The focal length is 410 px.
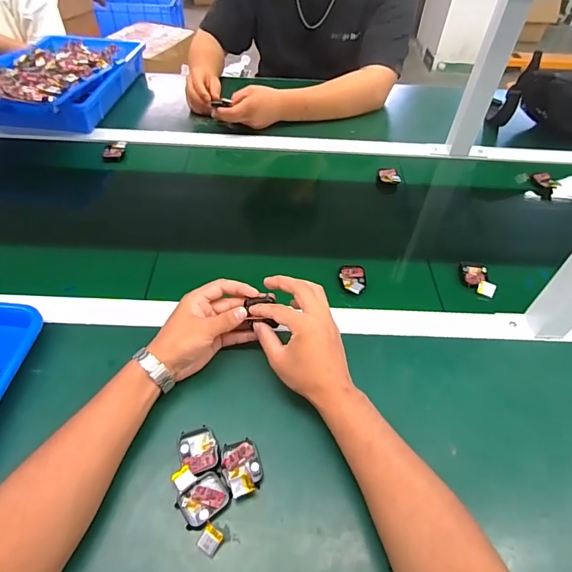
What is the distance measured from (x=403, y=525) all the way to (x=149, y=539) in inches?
8.84

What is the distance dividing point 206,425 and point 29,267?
81.7cm

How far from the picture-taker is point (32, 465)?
351mm

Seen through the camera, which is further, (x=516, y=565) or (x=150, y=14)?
(x=150, y=14)

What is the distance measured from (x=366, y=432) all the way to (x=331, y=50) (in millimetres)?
873

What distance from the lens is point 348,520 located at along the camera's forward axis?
387 mm

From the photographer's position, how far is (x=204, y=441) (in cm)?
42.3

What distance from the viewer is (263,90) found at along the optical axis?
0.79 m

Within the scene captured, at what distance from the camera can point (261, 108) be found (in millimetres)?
789

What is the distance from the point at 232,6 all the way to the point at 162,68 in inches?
54.41

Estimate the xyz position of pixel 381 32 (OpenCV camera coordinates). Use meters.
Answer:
(0.194, -0.518, 0.834)

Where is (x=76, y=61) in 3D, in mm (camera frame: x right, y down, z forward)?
(-407, -435, 795)

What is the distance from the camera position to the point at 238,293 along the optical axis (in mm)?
461

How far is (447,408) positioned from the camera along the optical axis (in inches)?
18.10

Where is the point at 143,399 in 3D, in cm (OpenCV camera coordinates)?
(-14.4, 11.4, 41.2)

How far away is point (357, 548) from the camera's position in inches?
14.73

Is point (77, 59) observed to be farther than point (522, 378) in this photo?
Yes

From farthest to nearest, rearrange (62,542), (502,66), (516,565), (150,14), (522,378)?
(150,14) > (502,66) > (522,378) > (516,565) > (62,542)

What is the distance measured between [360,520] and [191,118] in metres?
0.80

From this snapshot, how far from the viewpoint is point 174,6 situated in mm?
2390

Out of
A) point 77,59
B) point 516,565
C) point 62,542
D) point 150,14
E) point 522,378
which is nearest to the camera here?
point 62,542

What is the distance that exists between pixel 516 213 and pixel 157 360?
3.131 feet

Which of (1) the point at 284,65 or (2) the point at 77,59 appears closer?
(2) the point at 77,59
